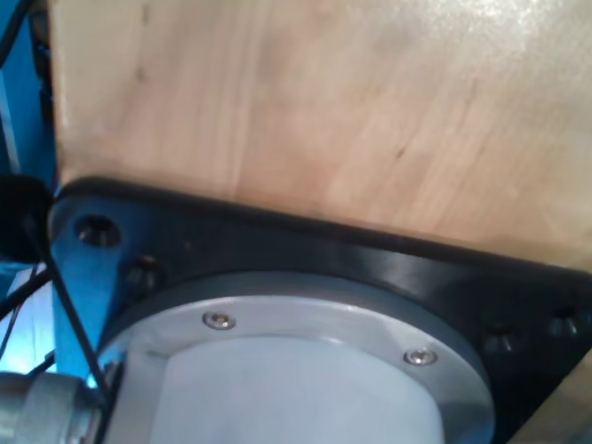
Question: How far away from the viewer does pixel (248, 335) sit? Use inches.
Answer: 7.2 in

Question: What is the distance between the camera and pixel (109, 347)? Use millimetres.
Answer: 191 mm

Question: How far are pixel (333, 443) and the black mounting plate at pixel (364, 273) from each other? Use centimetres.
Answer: 4.5 cm

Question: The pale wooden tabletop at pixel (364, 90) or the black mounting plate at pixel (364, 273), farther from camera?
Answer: The black mounting plate

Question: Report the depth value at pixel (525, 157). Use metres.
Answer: 0.156 m

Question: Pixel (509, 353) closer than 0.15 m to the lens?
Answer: No

